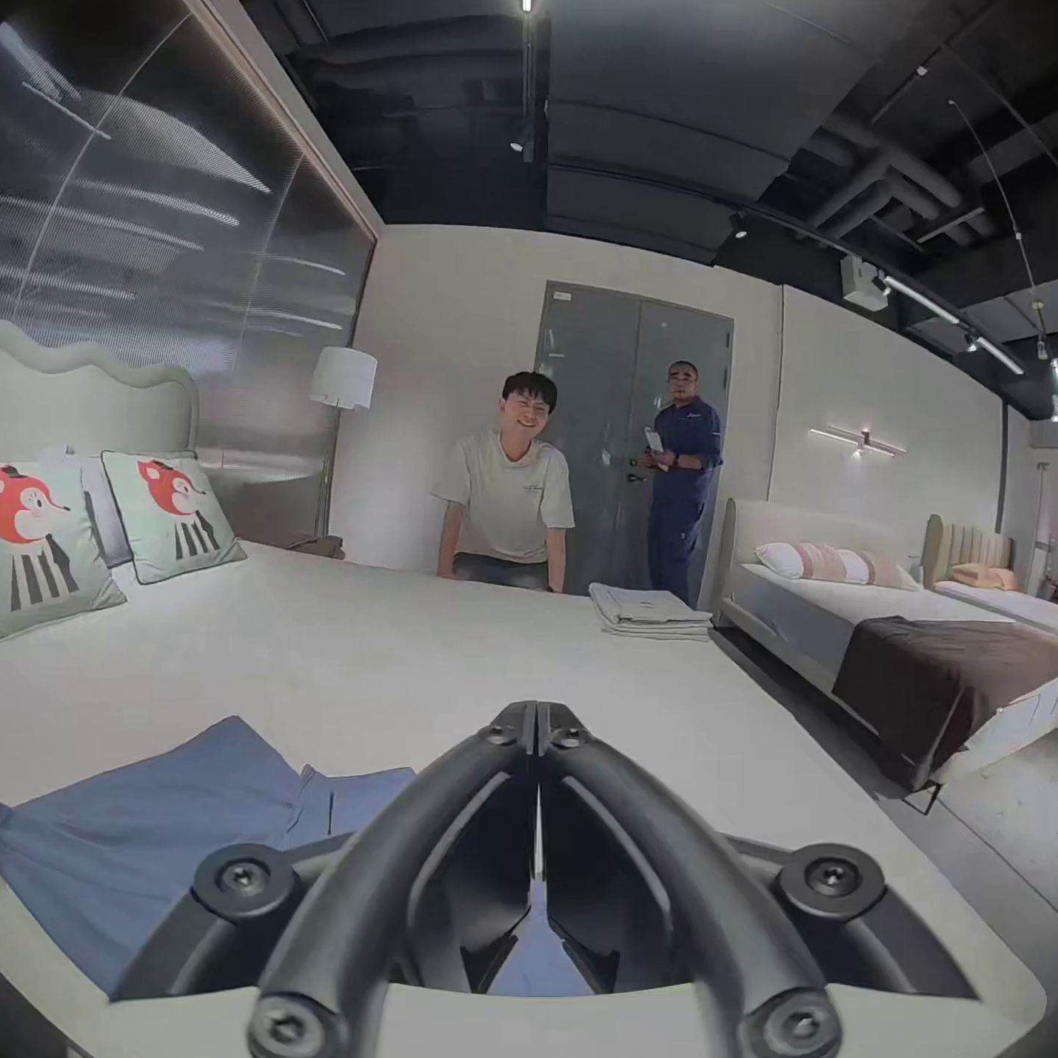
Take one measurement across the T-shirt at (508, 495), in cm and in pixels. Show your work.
True size ≈ 49.5 cm
Edges: (436, 482), (571, 507)
Size in pixels = √((571 − 436)² + (507 − 482)²) = 137 px
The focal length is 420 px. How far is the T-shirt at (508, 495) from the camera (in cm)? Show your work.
Depth = focal length × true size / size in pixels = 420 × 49.5 / 137 = 151.8 cm
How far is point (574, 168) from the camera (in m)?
1.911
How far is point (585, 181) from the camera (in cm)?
204.0
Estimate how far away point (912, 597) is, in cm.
202.9
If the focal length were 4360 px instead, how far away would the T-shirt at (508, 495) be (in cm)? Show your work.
Depth = focal length × true size / size in pixels = 4360 × 49.5 / 137 = 1575.3 cm
